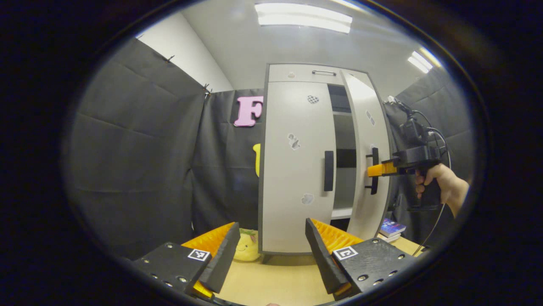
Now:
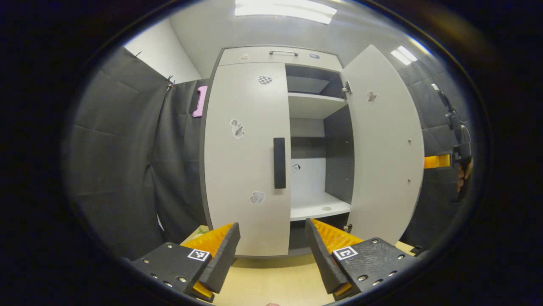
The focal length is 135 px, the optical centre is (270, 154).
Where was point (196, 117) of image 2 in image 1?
[237, 126]
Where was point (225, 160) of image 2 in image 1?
[283, 167]
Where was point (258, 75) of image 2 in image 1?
[307, 95]
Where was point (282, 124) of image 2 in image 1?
[329, 139]
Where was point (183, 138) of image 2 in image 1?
[225, 145]
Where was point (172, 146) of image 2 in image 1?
[214, 153]
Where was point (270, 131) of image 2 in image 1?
[320, 145]
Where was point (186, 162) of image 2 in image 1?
[228, 168]
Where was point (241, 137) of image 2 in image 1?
[297, 149]
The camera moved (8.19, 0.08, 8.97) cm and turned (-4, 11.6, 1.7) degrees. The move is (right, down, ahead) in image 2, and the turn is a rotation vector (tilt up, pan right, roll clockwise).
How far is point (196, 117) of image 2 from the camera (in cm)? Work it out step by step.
Match in image 1: (237, 126)
Lens distortion: too large to triangulate
Depth by eye ≈ 91.3 cm
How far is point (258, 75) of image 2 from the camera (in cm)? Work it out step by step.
Match in image 1: (307, 95)
Lens distortion: too large to triangulate
Depth by eye ≈ 40.1 cm
